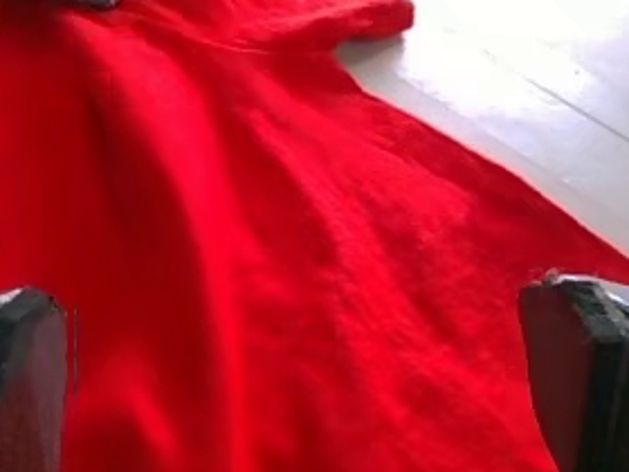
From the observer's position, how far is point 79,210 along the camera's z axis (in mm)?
208

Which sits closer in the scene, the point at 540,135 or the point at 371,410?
the point at 371,410

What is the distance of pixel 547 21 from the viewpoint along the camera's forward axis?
309mm

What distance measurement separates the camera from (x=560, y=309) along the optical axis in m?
0.093

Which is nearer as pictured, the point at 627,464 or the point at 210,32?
the point at 627,464

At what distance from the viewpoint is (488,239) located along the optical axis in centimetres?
22.8

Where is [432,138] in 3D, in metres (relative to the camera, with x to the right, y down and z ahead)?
(0.032, -0.027, 0.250)

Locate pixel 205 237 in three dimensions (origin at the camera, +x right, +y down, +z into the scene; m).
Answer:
(-0.026, 0.000, 0.205)

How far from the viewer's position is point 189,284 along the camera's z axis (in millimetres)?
194

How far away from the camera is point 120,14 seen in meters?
0.265

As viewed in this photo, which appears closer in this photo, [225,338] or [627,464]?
[627,464]

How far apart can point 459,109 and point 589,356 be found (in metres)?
0.191

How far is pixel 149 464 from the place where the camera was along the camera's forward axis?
16.6cm

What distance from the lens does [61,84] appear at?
0.768ft

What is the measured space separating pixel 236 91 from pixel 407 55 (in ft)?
0.211

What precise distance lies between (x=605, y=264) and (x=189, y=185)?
0.344ft

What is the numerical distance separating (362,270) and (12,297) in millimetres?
134

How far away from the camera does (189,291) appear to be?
19.3 cm

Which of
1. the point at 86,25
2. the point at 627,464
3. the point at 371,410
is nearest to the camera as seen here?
the point at 627,464

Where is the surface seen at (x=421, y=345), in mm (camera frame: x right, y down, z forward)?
(24, 25, 203)

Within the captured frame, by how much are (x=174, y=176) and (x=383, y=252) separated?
0.054 meters

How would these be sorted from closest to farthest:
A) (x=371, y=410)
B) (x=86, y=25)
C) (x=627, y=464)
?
1. (x=627, y=464)
2. (x=371, y=410)
3. (x=86, y=25)

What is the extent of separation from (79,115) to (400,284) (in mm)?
94
